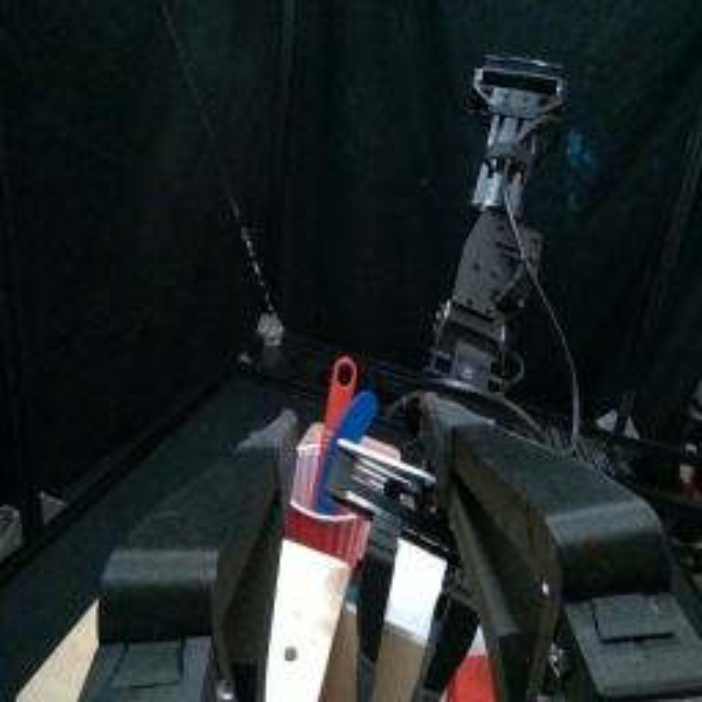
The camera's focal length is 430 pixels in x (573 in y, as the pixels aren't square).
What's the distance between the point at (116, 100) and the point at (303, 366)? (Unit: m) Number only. 0.481
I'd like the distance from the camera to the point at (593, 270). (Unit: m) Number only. 0.816
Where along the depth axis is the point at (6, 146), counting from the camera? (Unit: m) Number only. 0.356
